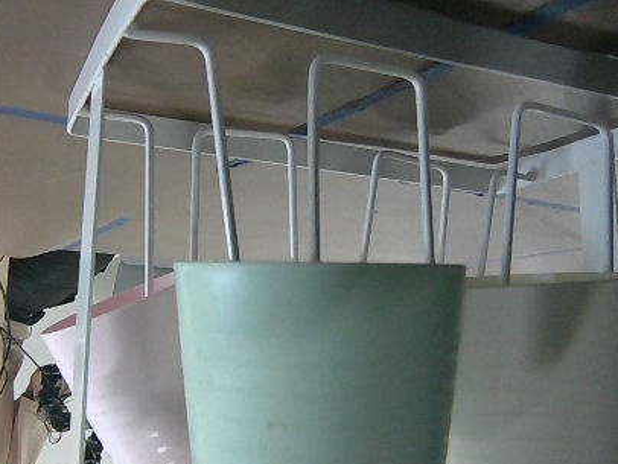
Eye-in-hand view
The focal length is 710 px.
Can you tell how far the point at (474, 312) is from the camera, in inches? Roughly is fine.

8

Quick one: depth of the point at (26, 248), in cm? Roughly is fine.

68

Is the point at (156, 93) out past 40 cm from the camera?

no

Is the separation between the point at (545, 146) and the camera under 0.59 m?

yes

